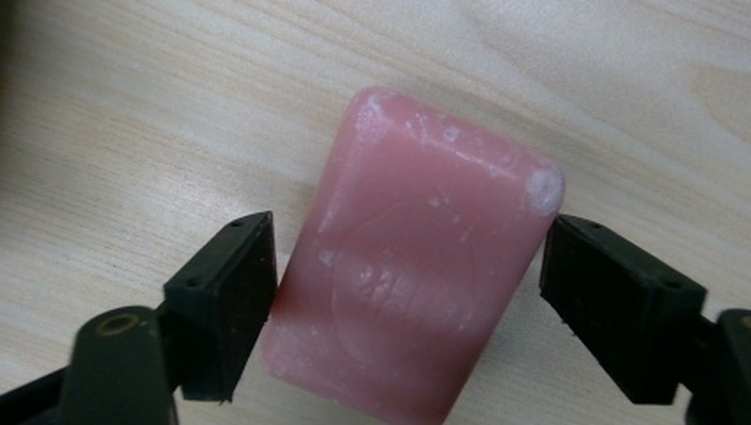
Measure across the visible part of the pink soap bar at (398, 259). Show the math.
Real span ~ 4.9 cm
Endpoints: (305, 221), (505, 304)
Span in the image = sqrt((505 - 305)**2 + (304 - 221)**2) = 217 px
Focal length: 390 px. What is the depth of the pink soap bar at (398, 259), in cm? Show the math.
Distance from the camera = focal length * real span / span in the image = 390 * 4.9 / 217 = 8.8 cm
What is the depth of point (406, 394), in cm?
9.3
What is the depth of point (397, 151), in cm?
8.1
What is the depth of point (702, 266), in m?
0.112
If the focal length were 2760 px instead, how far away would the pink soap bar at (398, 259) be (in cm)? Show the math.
Distance from the camera = focal length * real span / span in the image = 2760 * 4.9 / 217 = 62.3 cm
